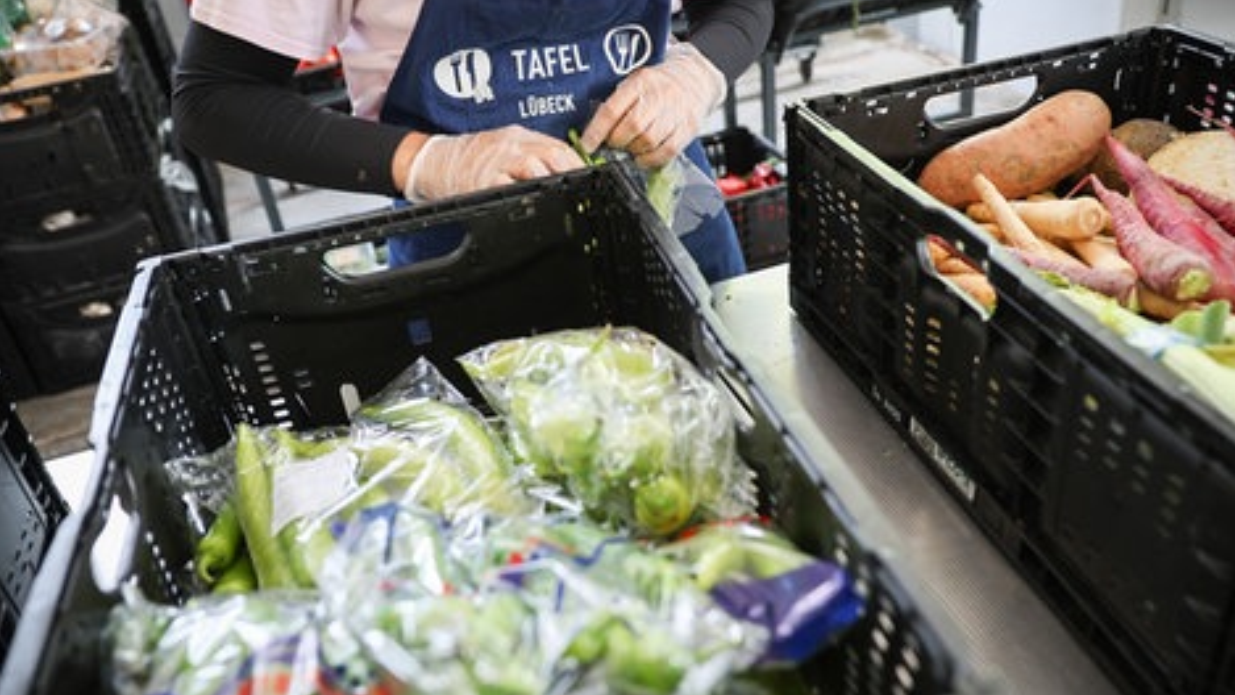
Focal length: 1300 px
Question: How much jaw opening does the sweet potato seen at (1023, 151) require?
Answer: The sweet potato seen at (1023, 151) is roughly 8 cm across.

Question: Need the closer of the black plastic crate seen at (43, 135) and the sweet potato seen at (1023, 151) to the camera.
Answer: Looking at the black plastic crate seen at (43, 135) and the sweet potato seen at (1023, 151), what sits nearer the lens is the sweet potato.

Question: Let me know the length of the sweet potato seen at (1023, 151).
Answer: The maximum extent of the sweet potato seen at (1023, 151) is roughly 20 cm.

Question: The white disposable glove seen at (485, 161) is how far from the camera?
Answer: In camera coordinates, the white disposable glove seen at (485, 161) has a depth of 120 cm.

Question: Measure how far the white disposable glove seen at (485, 161) and the sweet potato seen at (1023, 151) are from each other.
Answer: In the real scene, the white disposable glove seen at (485, 161) and the sweet potato seen at (1023, 151) are separated by 54 cm, point to point.

